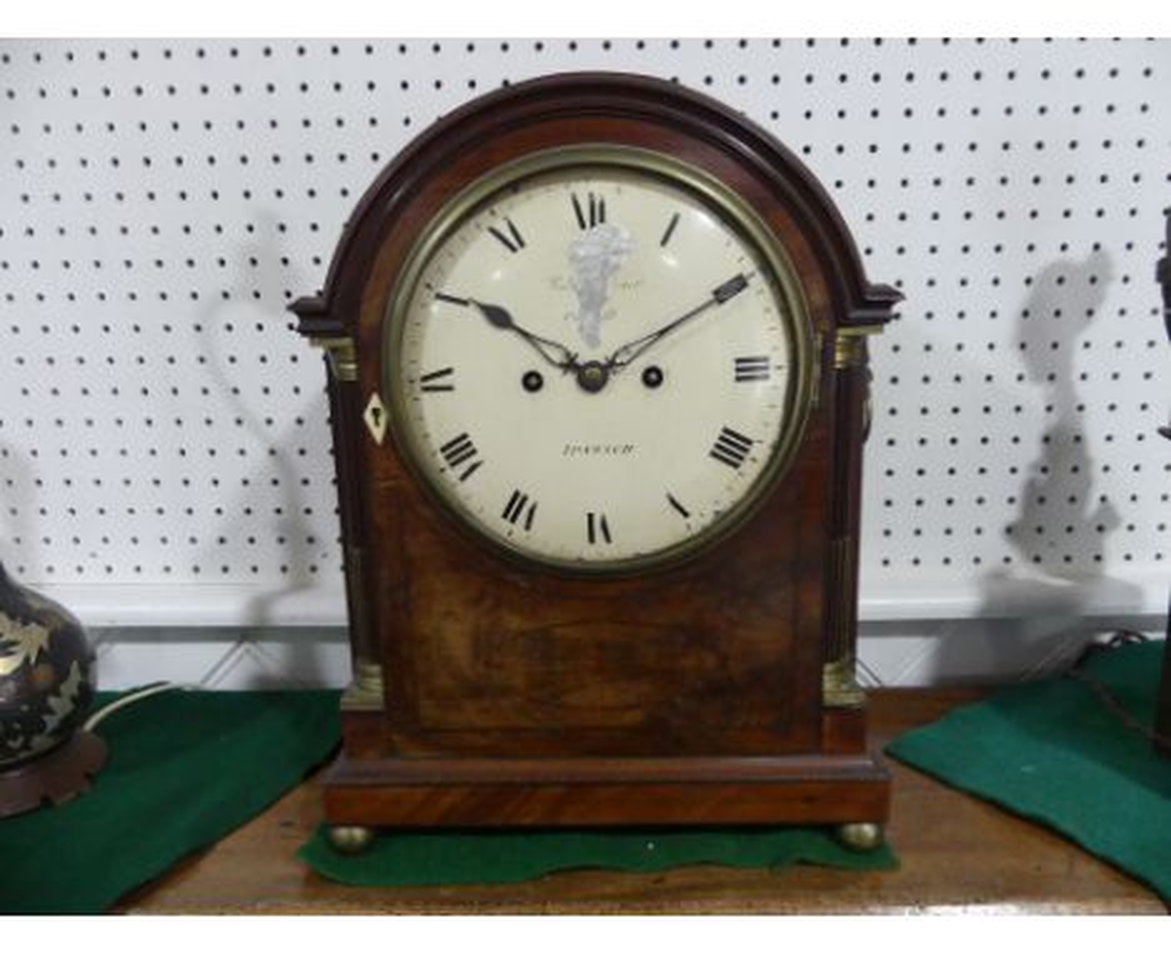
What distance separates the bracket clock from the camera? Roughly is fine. 0.80 meters.
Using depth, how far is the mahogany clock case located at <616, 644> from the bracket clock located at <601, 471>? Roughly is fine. 0.10 meters.
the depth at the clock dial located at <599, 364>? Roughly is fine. 0.79 meters.
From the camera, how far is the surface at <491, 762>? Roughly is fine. 0.85 meters.
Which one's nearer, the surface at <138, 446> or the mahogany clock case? The mahogany clock case.
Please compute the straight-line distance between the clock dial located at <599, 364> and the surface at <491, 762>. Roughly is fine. 0.24 meters.
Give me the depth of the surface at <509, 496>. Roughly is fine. 0.81 meters.
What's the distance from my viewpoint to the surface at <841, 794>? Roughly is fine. 0.84 meters.
